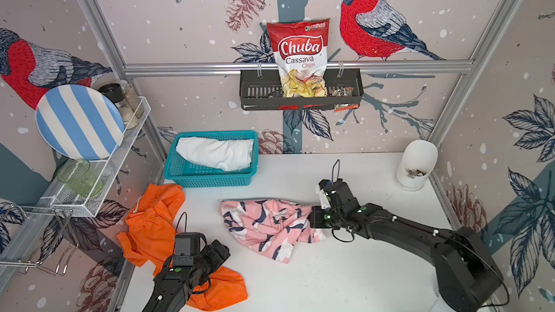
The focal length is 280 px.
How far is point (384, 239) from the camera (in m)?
0.61
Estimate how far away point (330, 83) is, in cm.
96.3
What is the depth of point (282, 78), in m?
0.90
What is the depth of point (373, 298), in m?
0.84
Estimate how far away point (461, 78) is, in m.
0.99
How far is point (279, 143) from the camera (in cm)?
125.1
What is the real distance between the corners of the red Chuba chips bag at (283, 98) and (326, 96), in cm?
13.6
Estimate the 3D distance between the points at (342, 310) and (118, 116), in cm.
88.3
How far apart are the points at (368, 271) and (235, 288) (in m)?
0.44
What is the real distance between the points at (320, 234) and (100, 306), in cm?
72.1
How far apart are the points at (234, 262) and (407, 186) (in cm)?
72.0
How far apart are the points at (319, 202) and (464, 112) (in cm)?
68.5
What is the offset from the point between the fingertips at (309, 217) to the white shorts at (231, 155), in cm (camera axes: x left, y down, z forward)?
30.1, -22.6, 23.5
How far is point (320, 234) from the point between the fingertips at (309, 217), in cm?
6.6
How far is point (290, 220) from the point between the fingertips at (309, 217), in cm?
6.6
